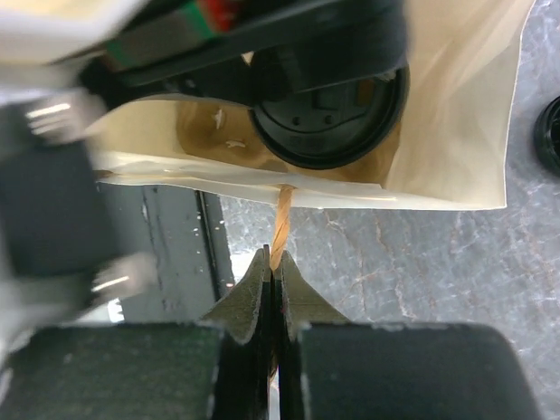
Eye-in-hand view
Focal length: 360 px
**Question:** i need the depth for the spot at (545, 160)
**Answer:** 34.4 centimeters.

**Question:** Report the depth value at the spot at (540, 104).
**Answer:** 36.4 centimeters.

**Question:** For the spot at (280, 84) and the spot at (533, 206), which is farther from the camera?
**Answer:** The spot at (533, 206).

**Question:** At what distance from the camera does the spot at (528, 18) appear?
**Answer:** 36.1 centimeters.

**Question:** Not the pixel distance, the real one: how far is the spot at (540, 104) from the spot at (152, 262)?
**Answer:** 45.2 centimeters.

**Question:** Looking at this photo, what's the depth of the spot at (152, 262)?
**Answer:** 40.6 centimeters.

